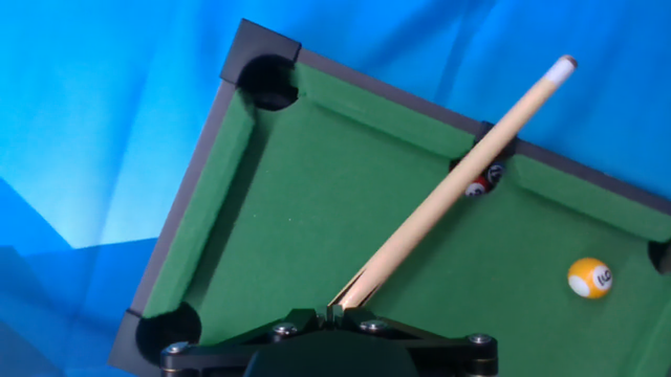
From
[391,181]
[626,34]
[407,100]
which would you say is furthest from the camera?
[626,34]

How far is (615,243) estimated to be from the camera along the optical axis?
31.9 centimetres

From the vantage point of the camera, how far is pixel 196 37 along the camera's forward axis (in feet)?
1.182

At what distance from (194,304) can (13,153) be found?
19.2cm

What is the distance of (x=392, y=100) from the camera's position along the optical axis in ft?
0.973

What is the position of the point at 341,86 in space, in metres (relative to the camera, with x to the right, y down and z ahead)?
(0.002, -0.061, 0.296)

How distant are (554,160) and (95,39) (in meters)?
0.341

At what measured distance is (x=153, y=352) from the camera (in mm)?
310

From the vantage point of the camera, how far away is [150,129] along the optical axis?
0.366 metres

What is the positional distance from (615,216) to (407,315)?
0.154 metres

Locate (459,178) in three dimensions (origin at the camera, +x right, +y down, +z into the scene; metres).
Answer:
(0.071, -0.003, 0.277)

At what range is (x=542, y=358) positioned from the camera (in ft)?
1.070

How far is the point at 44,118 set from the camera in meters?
0.365

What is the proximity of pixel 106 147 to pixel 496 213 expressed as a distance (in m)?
0.293

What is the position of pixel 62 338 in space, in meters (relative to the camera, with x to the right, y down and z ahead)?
(-0.220, 0.123, 0.379)

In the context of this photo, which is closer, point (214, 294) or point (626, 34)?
point (214, 294)

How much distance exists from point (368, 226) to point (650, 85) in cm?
24.6

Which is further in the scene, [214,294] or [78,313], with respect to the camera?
[78,313]

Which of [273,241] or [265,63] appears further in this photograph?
[273,241]

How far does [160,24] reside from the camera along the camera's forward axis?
0.360 meters

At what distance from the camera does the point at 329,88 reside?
0.296 m

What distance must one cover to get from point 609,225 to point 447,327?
0.420ft

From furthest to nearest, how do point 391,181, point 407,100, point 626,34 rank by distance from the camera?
1. point 626,34
2. point 391,181
3. point 407,100
